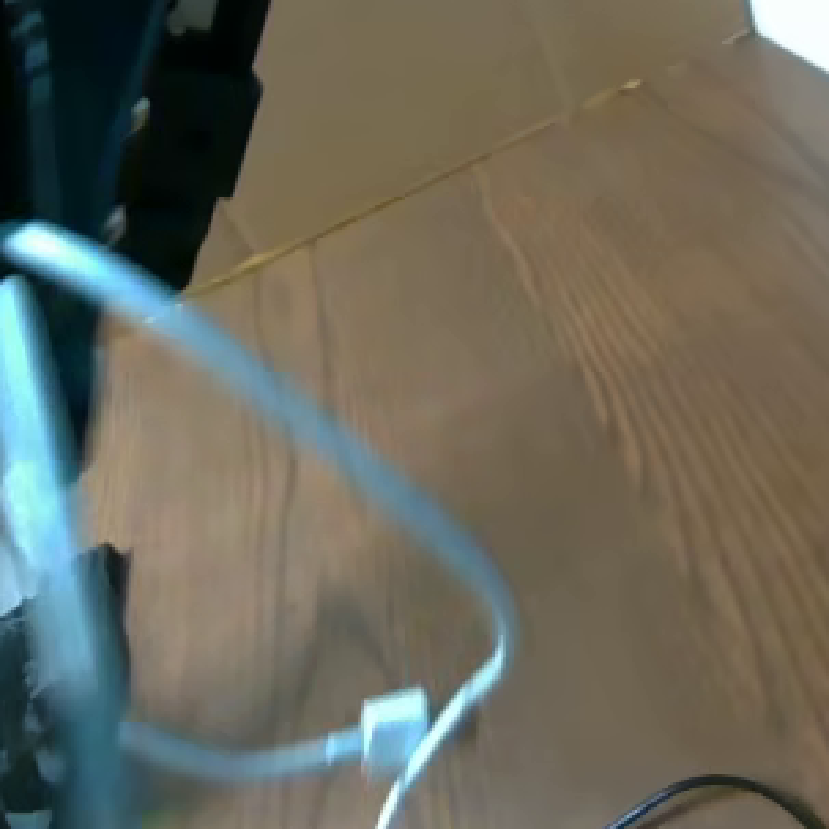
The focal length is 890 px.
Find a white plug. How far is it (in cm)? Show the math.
Pixel: (398, 712)
Opposite edges: (395, 693), (395, 772)
Span in pixels = 772 - 693 = 79 px
Real span ~ 4.3 cm
Distance = focal length * real span / span in pixels = 890 * 4.3 / 79 = 48.4 cm
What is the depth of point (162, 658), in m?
0.613
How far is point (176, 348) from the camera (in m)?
0.927
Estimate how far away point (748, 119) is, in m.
0.843
